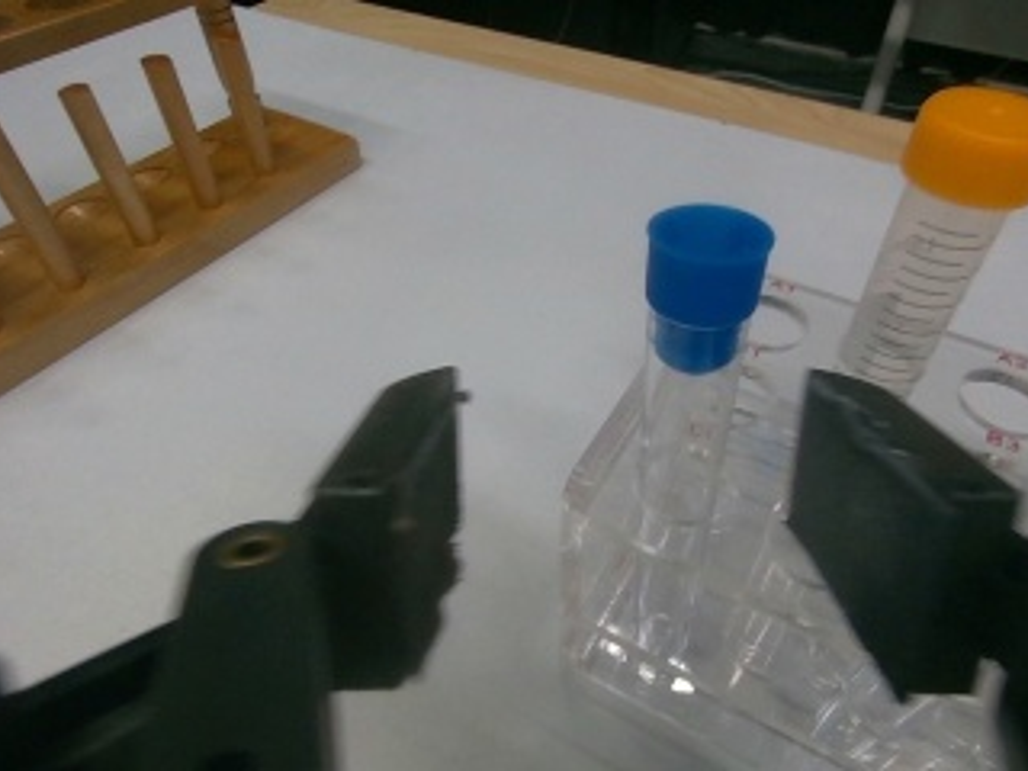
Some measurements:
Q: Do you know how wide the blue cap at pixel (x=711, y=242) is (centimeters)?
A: 1.5 cm
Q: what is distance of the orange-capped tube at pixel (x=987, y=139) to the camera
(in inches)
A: 4.0 in
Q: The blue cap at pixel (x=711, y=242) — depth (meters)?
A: 0.091 m
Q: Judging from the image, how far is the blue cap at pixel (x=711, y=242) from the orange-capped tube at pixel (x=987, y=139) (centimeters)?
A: 4.8 cm
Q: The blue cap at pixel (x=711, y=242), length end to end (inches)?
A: 0.9 in
